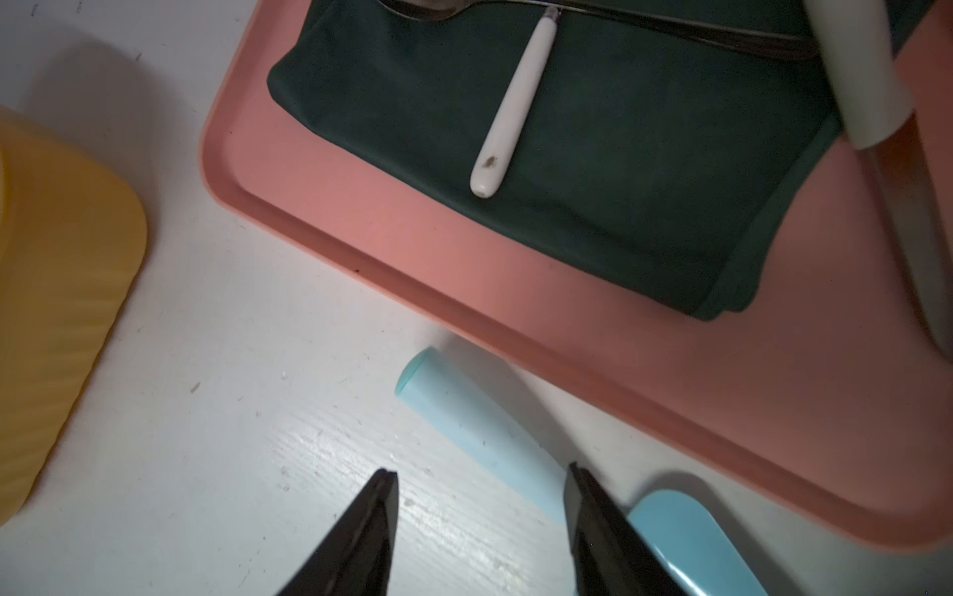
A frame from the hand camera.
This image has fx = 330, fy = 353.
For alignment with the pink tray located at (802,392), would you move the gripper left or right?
right
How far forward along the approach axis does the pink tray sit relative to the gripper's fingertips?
1.9 inches
